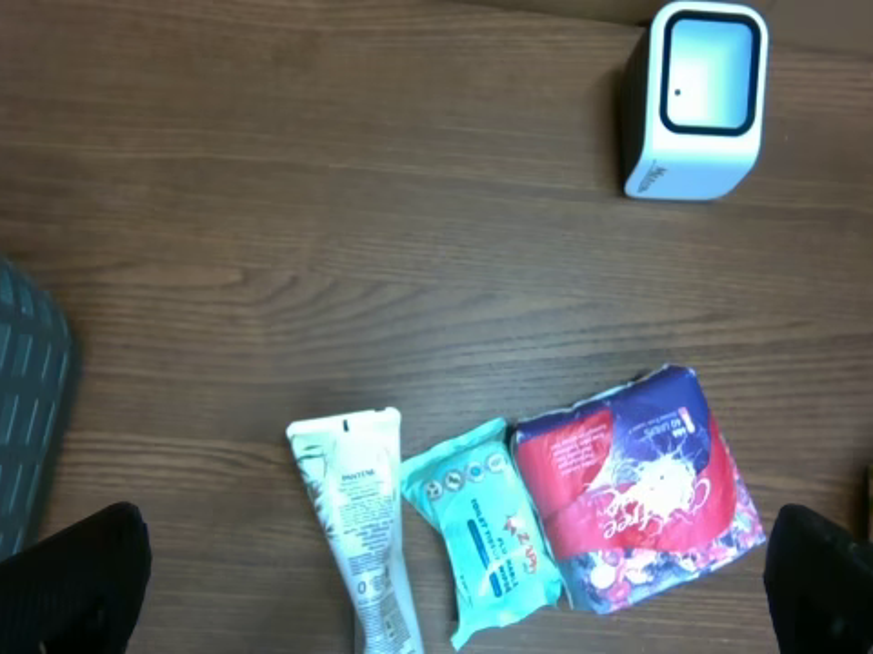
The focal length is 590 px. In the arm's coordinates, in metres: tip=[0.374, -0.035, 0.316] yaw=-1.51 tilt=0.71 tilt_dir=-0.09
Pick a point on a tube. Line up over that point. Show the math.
Tube: at (346, 445)
Where the gripper would land: (388, 490)
Offset right in the image ≈ -0.027 m
Offset up in the image ≈ 0.027 m
Image right, in the arm's axes = (cos(yaw), sin(yaw)) = (cos(-1.51), sin(-1.51)) = (0.061, -0.998)
Image up, in the arm's axes = (-sin(yaw), cos(yaw)) = (0.998, 0.061)
Move = offset right × image right + offset up × image up = -0.027 × (0.061, -0.998) + 0.027 × (0.998, 0.061) = (0.025, 0.029) m
New position = tip + move = (0.374, -0.035) + (0.025, 0.029) = (0.399, -0.006) m
Length of the move = √(0.025² + 0.029²) = 0.038 m
Lined up before moving (within 0.02 m)? 0.038 ≥ 0.02, so no
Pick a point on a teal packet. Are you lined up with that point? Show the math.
Teal packet: at (464, 487)
Where the gripper would land: (388, 490)
Offset right in the image ≈ 0.049 m
Offset up in the image ≈ 0.001 m
Image right, in the arm's axes = (cos(yaw), sin(yaw)) = (cos(-1.51), sin(-1.51)) = (0.061, -0.998)
Image up, in the arm's axes = (-sin(yaw), cos(yaw)) = (0.998, 0.061)
Move = offset right × image right + offset up × image up = 0.049 × (0.061, -0.998) + 0.001 × (0.998, 0.061) = (0.004, -0.049) m
New position = tip + move = (0.374, -0.035) + (0.004, -0.049) = (0.378, -0.084) m
Length of the move = √(0.004² + (-0.049)²) = 0.049 m
Lined up (within 0.02 m)? 0.049 ≥ 0.02, so no
